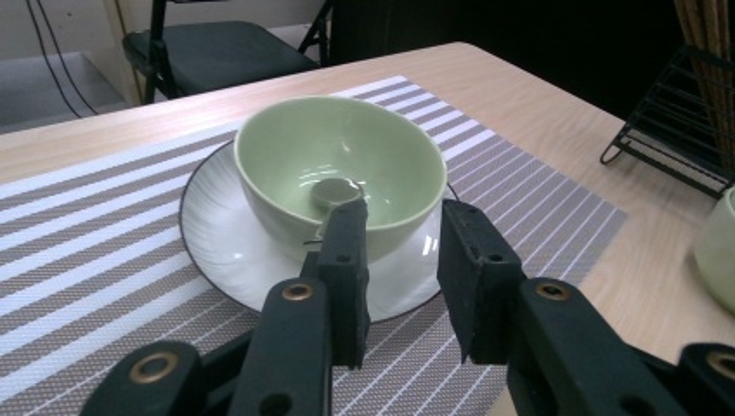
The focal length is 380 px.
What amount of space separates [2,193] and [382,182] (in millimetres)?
248

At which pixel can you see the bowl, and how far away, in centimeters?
(347, 165), 27.9 centimeters

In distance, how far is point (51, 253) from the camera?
21.7cm

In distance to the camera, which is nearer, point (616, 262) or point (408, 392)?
point (408, 392)

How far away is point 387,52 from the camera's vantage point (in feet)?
5.090

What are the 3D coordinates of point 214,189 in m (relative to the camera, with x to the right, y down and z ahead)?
(-0.103, -0.012, 0.250)

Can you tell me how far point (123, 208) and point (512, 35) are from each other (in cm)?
122.4

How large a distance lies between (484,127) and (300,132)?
246 millimetres

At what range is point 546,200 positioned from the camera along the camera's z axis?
34.4 cm

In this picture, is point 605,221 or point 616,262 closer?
point 616,262

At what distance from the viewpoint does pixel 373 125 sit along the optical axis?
0.264m

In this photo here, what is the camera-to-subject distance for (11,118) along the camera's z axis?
125.1 centimetres

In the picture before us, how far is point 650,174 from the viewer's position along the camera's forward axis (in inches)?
16.41

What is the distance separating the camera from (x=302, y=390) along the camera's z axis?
4.9 cm

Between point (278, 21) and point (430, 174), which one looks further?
point (278, 21)

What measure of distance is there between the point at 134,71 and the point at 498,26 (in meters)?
1.215

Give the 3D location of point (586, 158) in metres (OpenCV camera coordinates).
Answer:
(0.243, -0.055, 0.415)

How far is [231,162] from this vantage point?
26.9 cm
